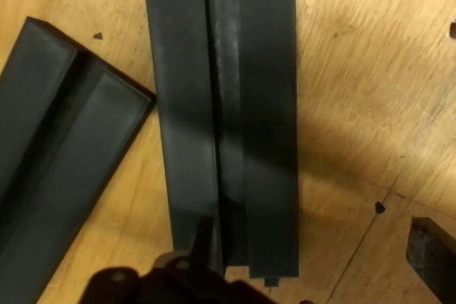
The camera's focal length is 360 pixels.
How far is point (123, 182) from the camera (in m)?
0.19
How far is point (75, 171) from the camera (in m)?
0.18
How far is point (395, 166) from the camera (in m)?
0.18
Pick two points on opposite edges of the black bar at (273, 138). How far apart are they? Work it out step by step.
Actual size ≈ 2.4 cm
Edges: (245, 138), (296, 138)
Size in the image = 296 − 245 = 51 px
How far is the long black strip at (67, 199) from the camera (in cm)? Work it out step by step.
Actual size ≈ 3.6 cm
Edges: (29, 176), (89, 212)
Size in the image = √((89 − 29)² + (212 − 176)²) = 70 px
Depth = focal length × actual size / size in the image = 360 × 3.6 / 70 = 18.5 cm
